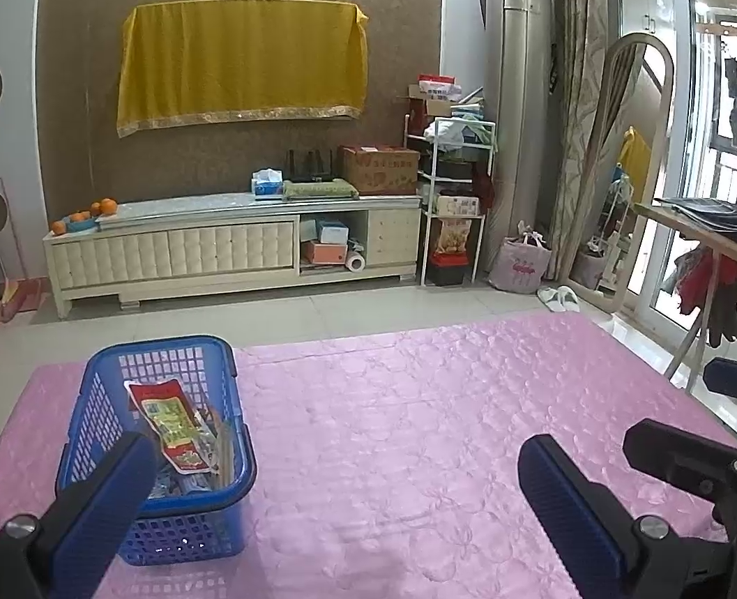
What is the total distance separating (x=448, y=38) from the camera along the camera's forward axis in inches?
75.11

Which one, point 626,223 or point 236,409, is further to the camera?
point 626,223

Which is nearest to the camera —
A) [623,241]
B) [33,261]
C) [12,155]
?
[12,155]

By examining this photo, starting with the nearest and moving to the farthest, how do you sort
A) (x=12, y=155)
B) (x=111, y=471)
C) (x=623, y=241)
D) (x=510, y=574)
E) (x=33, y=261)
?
(x=111, y=471), (x=510, y=574), (x=12, y=155), (x=33, y=261), (x=623, y=241)

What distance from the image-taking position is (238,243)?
1693mm

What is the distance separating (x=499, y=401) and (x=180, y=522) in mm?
483

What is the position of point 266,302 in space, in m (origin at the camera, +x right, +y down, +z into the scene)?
(-0.429, 0.014, 1.762)

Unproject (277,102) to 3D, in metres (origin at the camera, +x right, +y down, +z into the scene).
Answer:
(-0.391, -0.887, 1.741)

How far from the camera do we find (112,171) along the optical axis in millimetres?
1665

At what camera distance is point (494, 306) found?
1896 mm

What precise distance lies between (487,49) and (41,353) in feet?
7.987

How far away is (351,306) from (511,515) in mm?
1404

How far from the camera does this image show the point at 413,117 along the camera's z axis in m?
1.961

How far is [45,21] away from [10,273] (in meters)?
1.257

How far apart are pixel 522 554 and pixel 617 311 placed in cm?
191.4

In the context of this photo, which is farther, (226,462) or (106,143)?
(106,143)

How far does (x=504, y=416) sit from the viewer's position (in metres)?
0.586

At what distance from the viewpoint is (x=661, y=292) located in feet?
5.764

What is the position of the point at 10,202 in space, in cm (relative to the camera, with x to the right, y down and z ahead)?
(-168.1, -48.0, 146.4)

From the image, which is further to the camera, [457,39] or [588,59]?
[457,39]

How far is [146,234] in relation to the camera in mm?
1532

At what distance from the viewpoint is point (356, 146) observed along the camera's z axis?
200.2 centimetres

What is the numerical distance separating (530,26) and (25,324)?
2.697 metres
